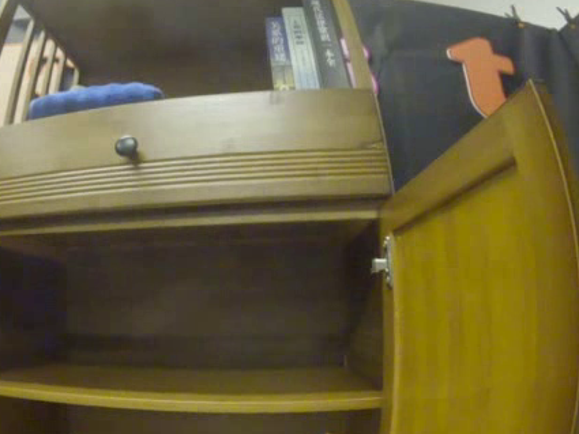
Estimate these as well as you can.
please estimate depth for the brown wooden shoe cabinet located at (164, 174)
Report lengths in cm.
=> Roughly 45.6 centimetres
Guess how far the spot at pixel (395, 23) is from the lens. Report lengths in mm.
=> Roughly 1044 millimetres
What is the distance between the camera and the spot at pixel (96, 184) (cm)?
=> Roughly 45.0 centimetres
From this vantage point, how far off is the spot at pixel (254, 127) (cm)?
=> Roughly 47.6 centimetres
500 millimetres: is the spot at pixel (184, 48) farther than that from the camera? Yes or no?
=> Yes
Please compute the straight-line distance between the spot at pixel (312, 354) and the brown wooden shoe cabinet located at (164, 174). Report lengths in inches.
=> Roughly 19.0 inches
